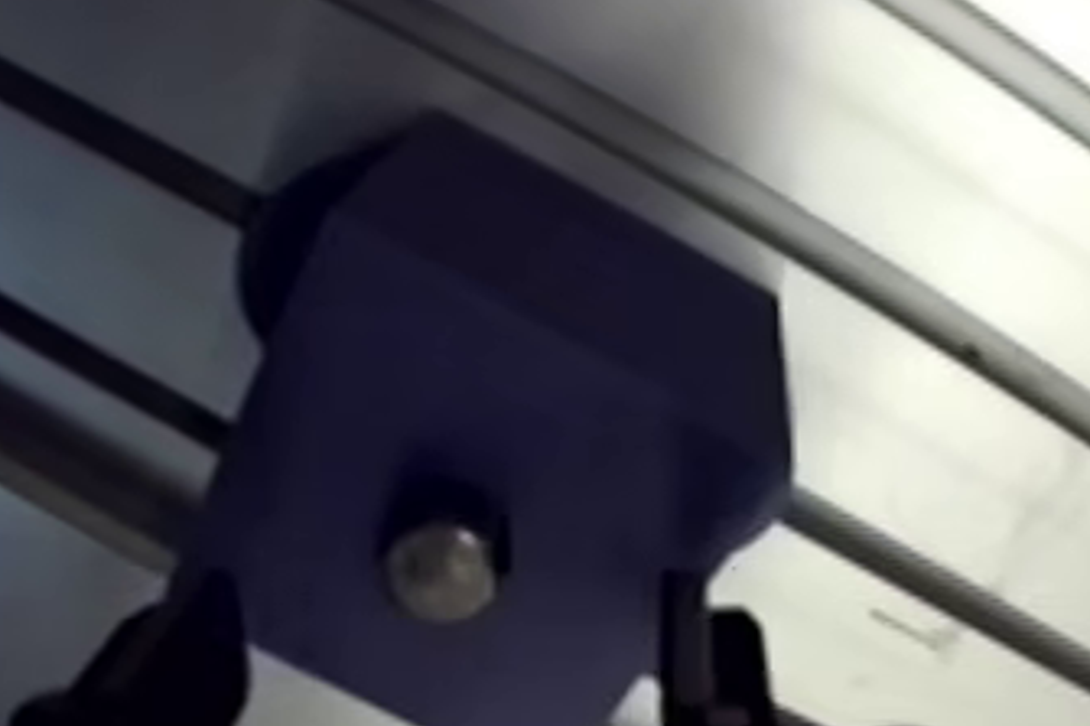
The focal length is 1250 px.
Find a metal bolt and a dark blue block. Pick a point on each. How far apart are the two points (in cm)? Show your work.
Metal bolt: at (440, 558), depth ~ 17.4 cm
Dark blue block: at (525, 363), depth ~ 17.0 cm
Gap in the image plane ~ 3.0 cm
Depth gap = 17.4 - 17.0 = 0.4 cm
Distance = sqrt(gap in the image plane**2 + depth gap**2) = sqrt(3.0**2 + 0.4**2) = 3.0 cm
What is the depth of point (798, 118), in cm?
22.0
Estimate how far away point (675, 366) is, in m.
0.181
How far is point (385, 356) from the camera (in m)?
0.170
